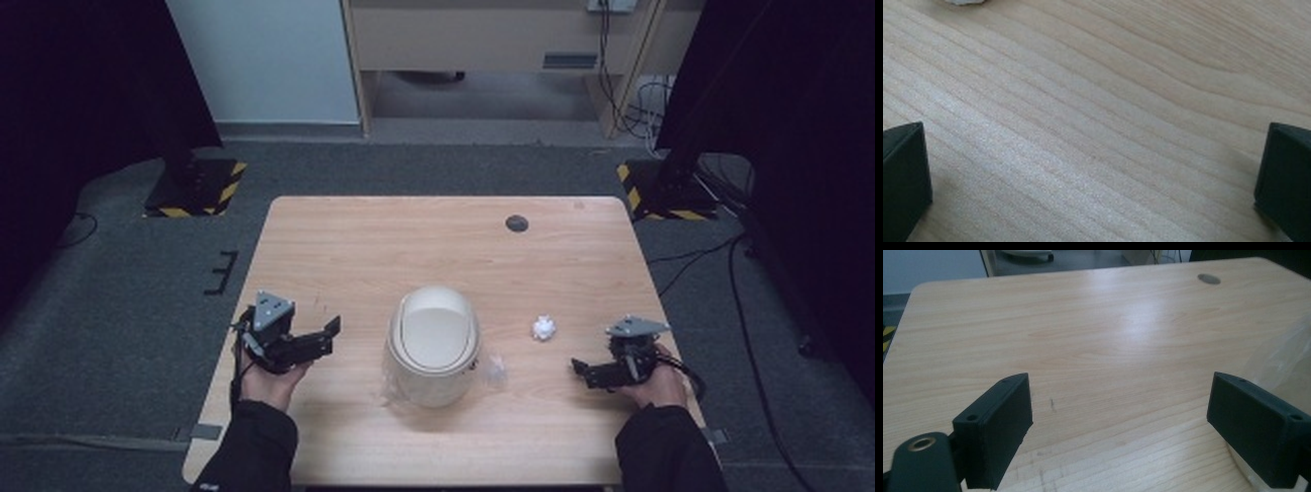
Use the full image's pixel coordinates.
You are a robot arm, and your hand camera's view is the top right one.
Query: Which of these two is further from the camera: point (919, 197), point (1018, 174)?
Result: point (1018, 174)
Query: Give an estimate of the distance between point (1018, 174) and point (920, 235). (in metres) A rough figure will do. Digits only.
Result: 0.03
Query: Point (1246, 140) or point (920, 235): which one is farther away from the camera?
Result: point (1246, 140)
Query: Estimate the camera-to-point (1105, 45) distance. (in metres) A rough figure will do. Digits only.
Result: 0.12
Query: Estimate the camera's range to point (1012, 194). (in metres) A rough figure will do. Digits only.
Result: 0.10
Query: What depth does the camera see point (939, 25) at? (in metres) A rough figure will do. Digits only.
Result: 0.12
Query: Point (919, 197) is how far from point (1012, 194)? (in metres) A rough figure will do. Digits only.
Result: 0.03
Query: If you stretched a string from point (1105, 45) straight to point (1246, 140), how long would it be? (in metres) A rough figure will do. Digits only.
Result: 0.06
